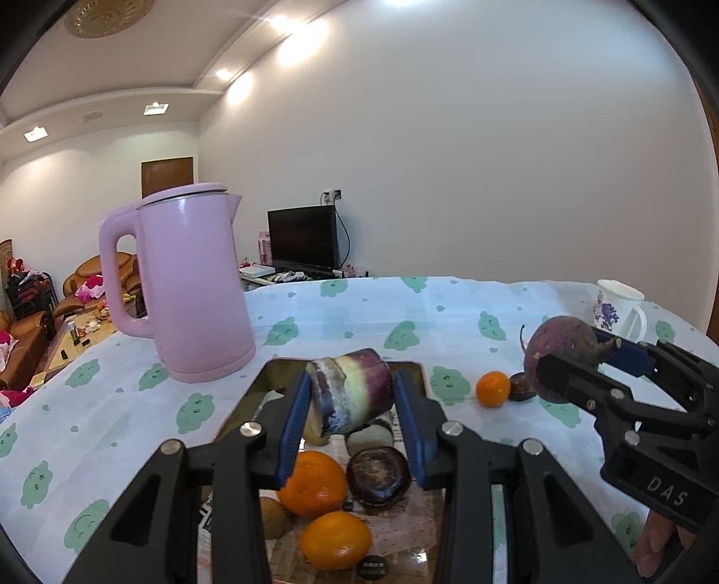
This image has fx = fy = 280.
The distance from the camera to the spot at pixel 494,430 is 0.21 metres.
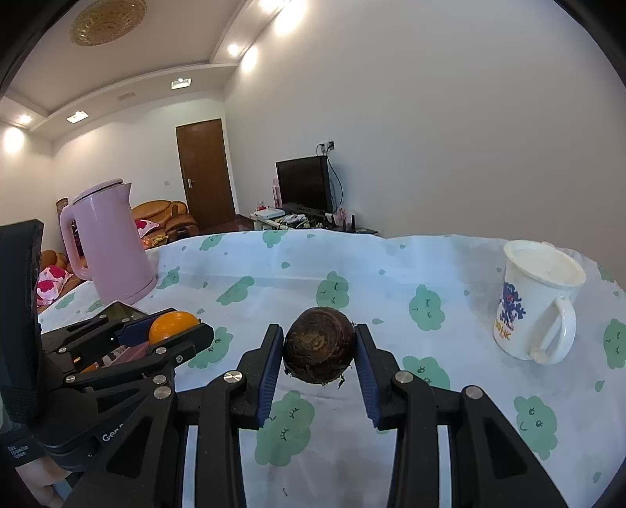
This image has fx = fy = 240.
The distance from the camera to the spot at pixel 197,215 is 3.91 metres.
